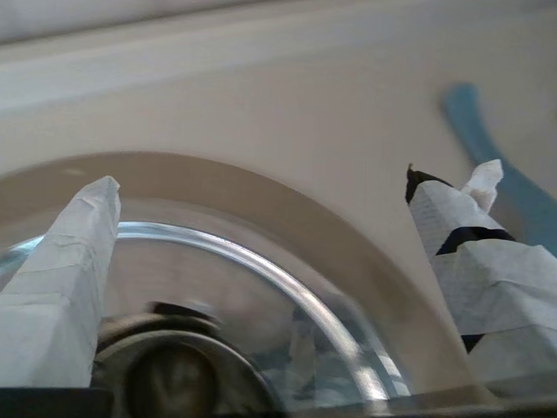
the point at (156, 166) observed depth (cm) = 21.4
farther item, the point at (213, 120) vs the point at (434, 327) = point at (213, 120)
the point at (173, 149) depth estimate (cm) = 22.2
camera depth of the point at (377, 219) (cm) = 22.2
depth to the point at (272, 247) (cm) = 20.1
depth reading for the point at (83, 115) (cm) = 22.5
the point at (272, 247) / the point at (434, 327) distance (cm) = 8.4
